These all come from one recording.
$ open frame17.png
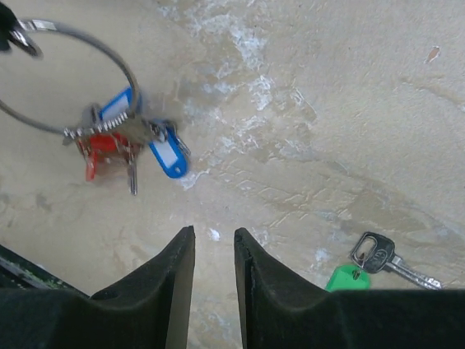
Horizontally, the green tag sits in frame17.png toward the right.
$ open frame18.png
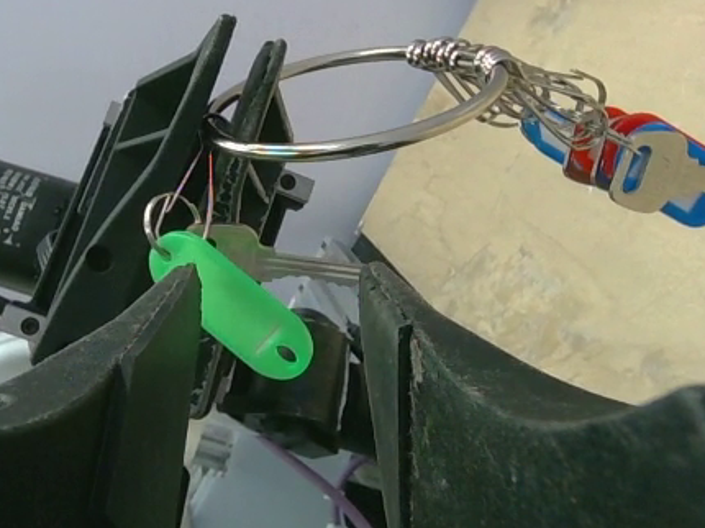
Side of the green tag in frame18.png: left.
